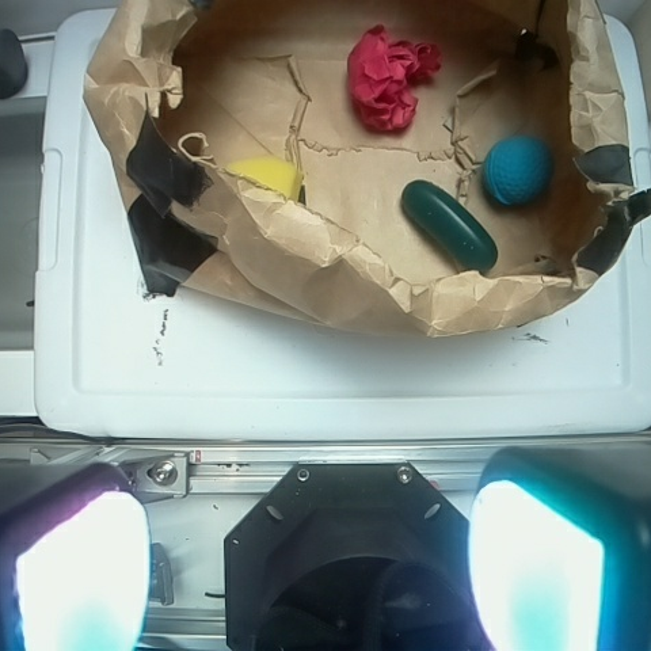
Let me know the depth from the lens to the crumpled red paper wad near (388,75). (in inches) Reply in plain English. The crumpled red paper wad near (388,75) appears at a camera distance of 9.9 in.
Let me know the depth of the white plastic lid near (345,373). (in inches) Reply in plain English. The white plastic lid near (345,373) appears at a camera distance of 11.2 in.
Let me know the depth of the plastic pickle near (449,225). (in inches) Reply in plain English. The plastic pickle near (449,225) appears at a camera distance of 10.5 in.
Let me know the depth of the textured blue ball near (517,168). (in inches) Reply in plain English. The textured blue ball near (517,168) appears at a camera distance of 10.1 in.
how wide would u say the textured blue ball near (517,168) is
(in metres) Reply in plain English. The breadth of the textured blue ball near (517,168) is about 0.039 m.
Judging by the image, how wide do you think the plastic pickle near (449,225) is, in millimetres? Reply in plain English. The physical width of the plastic pickle near (449,225) comes out to 26 mm.
